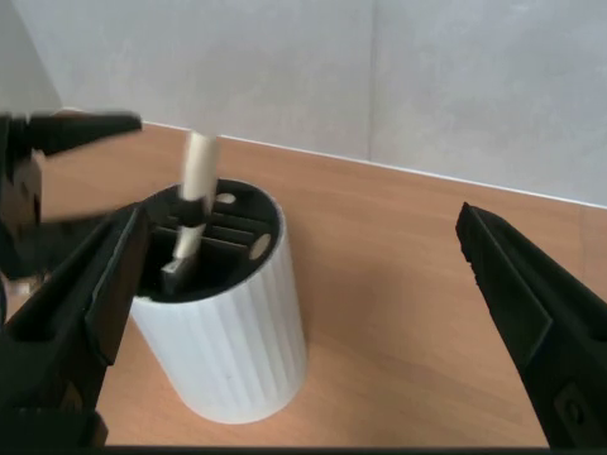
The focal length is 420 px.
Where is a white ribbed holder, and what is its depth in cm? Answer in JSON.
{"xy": [224, 339], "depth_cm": 30.8}
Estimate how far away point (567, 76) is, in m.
0.498
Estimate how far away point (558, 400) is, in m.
0.080
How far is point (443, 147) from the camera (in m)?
0.632
